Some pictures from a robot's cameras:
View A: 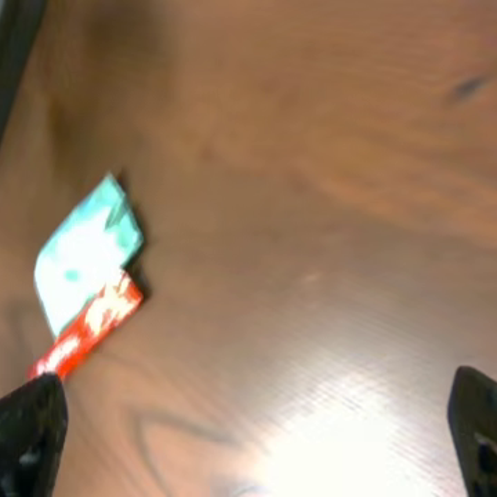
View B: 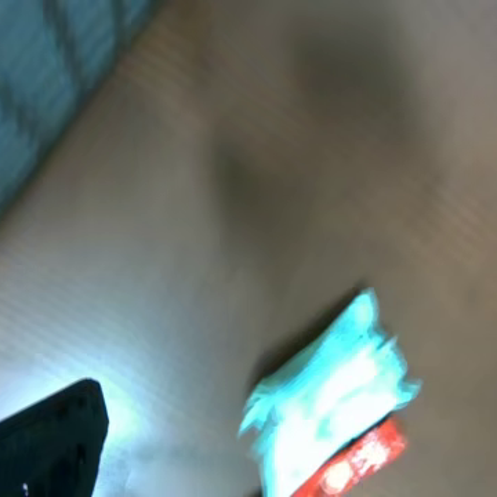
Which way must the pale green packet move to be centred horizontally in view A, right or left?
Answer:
Right.
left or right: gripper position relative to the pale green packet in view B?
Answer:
Left.
